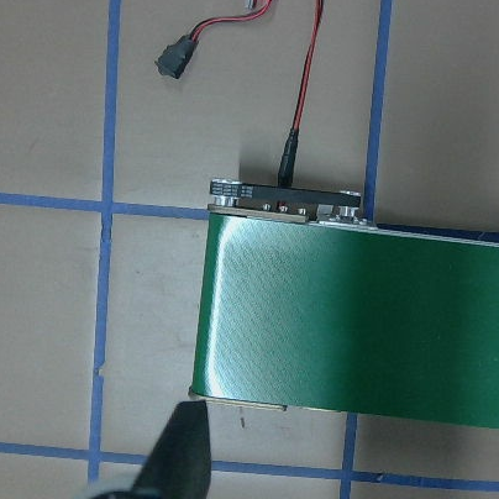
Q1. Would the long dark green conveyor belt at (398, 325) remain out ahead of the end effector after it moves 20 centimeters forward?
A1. Yes

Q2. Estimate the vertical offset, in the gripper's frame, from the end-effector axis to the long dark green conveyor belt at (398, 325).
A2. Down 7.3 centimeters

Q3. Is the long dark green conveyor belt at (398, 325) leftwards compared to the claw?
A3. No

